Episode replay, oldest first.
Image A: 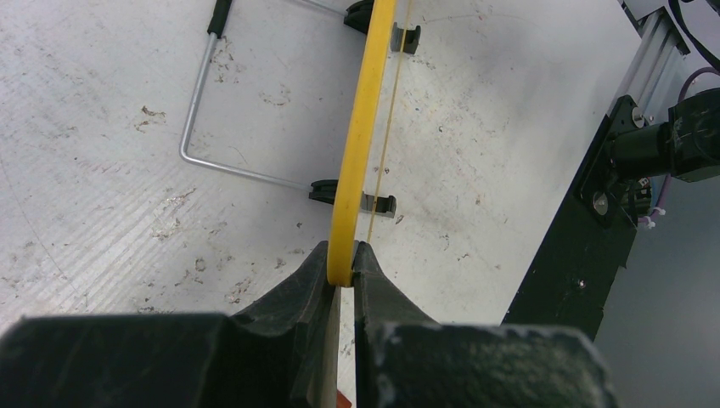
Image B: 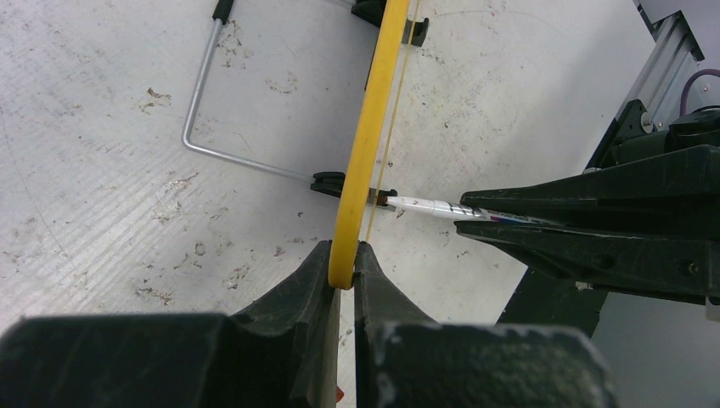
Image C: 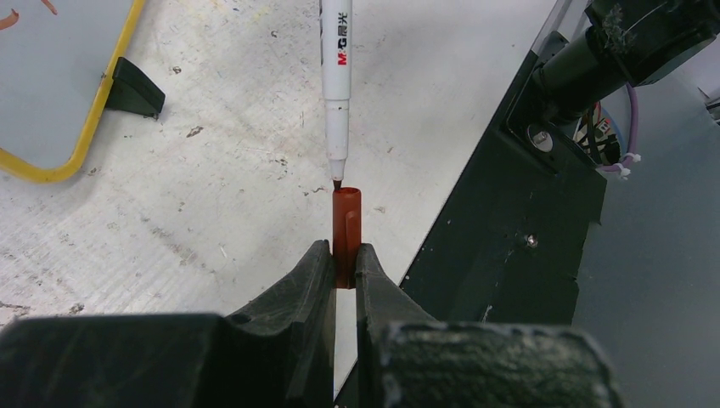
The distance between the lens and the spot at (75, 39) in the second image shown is 9.0 inches.
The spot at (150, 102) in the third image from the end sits 9.7 inches from the camera.
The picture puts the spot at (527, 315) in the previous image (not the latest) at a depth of 15.2 inches.
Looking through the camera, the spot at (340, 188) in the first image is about 3.6 inches away.
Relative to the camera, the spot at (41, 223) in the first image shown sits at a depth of 8.5 inches.
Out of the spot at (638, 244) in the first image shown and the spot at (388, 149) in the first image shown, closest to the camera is the spot at (388, 149) in the first image shown.
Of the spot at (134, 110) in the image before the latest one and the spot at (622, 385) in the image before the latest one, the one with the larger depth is the spot at (622, 385) in the image before the latest one.
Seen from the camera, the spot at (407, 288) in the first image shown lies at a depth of 12.7 inches.
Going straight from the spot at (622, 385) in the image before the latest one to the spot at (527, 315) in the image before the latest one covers 7.4 inches.
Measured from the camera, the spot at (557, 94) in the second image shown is 17.1 inches away.
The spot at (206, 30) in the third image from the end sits 10.6 inches from the camera.
